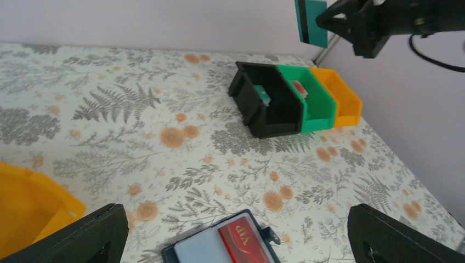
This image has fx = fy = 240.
<question>Which side should I shove the teal credit card at (307,18) from, left or right, so it slides out of the frame across the more distant side edge?</question>
<answer>right</answer>
<question>To make more packing room between the gripper and the teal credit card at (307,18), which direction should the teal credit card at (307,18) be pushed, as seen from the camera, right or left?</question>
<answer>right</answer>
<question>If a printer prints this photo starting from its bottom edge, which of the teal credit card at (307,18) or the red credit card at (244,247) gets printed first?</question>
<answer>the red credit card</answer>
